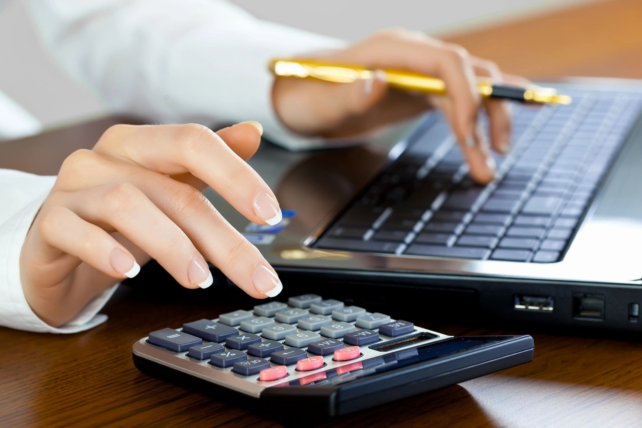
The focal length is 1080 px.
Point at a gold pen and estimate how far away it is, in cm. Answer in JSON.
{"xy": [411, 82], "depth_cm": 51.1}
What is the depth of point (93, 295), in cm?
35.3
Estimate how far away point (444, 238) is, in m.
0.357
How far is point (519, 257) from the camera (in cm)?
33.5
